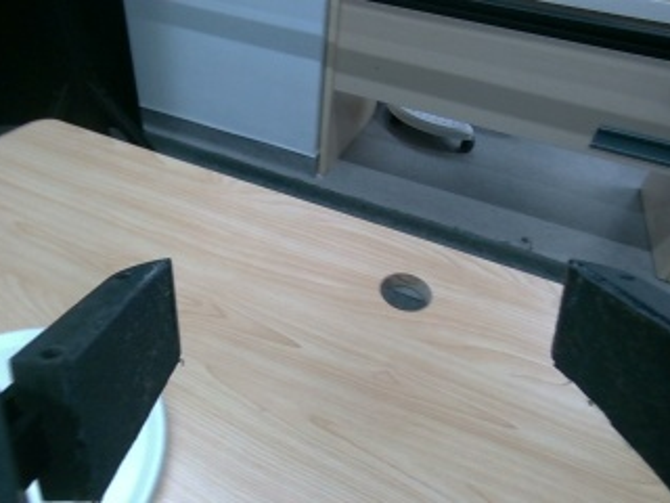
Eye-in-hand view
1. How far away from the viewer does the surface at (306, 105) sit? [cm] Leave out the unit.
148.9
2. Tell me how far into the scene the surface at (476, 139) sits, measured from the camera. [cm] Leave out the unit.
197.9
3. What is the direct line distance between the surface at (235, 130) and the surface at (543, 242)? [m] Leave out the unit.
1.126
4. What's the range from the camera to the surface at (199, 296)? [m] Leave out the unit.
0.402
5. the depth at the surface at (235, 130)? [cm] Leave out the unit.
165.0
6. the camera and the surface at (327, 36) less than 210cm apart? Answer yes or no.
yes
